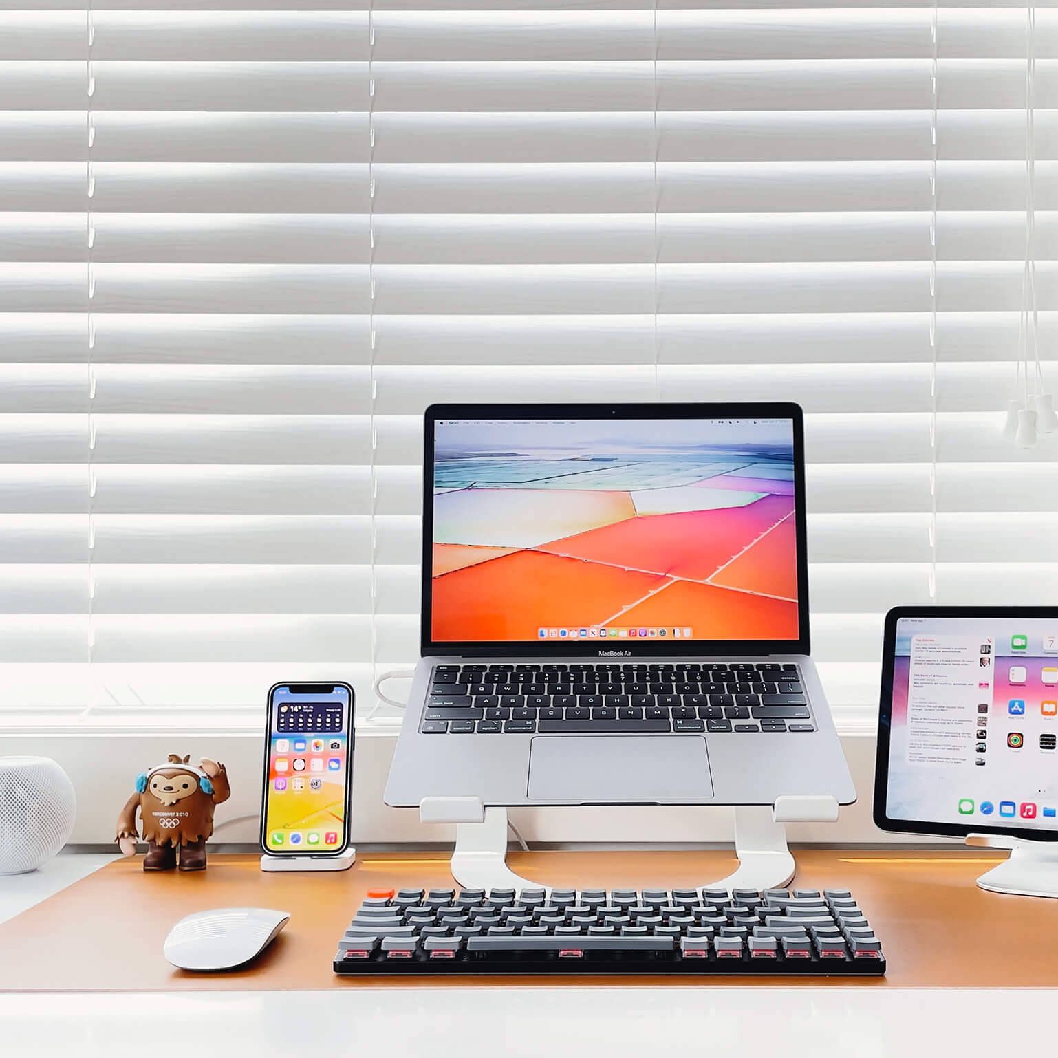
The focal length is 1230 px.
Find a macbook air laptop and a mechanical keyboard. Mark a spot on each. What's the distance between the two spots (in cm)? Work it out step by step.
Macbook air laptop: at (616, 609), depth ~ 90.4 cm
Mechanical keyboard: at (611, 934), depth ~ 65.0 cm
Difference in the image plane ~ 17.5 cm
Depth difference = 90.4 - 65.0 = 25.4 cm
Straight-line distance = sqrt(difference in the image plane**2 + depth difference**2) = sqrt(17.5**2 + 25.4**2) = 30.8 cm
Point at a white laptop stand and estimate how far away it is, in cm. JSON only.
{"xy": [748, 841], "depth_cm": 83.9}
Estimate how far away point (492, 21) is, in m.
1.016
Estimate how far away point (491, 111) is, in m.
1.013
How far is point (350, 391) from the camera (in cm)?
101.4
